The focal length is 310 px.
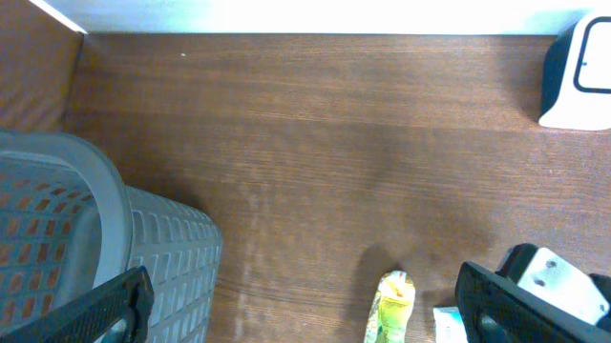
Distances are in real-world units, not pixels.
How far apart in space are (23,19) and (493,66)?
73.4 cm

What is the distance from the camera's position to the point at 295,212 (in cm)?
46.1

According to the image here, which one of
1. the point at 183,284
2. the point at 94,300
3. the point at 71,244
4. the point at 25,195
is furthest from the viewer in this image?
the point at 71,244

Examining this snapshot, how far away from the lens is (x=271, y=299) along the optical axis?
44.2cm

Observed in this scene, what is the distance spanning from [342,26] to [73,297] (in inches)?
22.97

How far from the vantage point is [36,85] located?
1.676ft

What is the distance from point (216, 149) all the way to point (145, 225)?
26.0 centimetres

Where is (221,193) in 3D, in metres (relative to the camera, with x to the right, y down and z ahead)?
(-0.133, 0.033, 0.482)

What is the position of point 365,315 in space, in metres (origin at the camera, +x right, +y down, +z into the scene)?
(0.080, 0.196, 0.421)

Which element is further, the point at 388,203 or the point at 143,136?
the point at 143,136

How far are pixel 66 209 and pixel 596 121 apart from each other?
0.742 metres

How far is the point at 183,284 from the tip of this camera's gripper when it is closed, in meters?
0.282

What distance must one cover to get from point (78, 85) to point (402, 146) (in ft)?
1.894

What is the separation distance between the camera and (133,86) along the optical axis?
0.541 meters

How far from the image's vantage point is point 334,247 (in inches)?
17.46

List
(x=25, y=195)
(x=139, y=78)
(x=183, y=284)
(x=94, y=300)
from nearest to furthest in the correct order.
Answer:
(x=94, y=300), (x=183, y=284), (x=25, y=195), (x=139, y=78)

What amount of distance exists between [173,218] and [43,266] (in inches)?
10.82

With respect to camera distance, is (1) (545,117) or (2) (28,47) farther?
(2) (28,47)

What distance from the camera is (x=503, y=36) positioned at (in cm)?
46.3

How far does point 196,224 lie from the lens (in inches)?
14.61

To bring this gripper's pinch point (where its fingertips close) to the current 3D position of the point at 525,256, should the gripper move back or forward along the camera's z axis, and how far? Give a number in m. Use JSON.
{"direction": "forward", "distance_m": 0.166}

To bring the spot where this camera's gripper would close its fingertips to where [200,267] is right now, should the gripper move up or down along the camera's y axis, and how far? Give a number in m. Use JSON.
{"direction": "down", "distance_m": 0.083}

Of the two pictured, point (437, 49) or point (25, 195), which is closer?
point (25, 195)

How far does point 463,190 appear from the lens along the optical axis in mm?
433

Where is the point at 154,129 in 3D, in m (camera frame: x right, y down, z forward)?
(-0.257, -0.073, 0.520)

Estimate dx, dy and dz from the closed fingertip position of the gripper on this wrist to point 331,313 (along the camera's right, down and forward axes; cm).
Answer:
(3.6, 16.3, 33.3)

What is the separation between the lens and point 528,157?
0.428m
